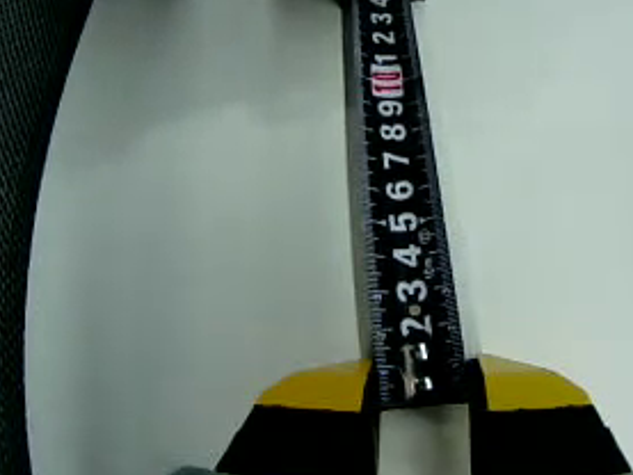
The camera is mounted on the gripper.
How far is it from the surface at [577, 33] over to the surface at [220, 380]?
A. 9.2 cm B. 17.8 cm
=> B.
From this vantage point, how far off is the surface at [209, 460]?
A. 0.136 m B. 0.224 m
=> A.
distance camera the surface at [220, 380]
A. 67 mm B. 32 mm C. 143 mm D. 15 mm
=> C.
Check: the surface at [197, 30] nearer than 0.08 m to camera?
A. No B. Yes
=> A.
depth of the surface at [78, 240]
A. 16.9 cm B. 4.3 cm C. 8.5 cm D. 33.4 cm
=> A.
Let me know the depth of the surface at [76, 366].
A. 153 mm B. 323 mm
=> A.
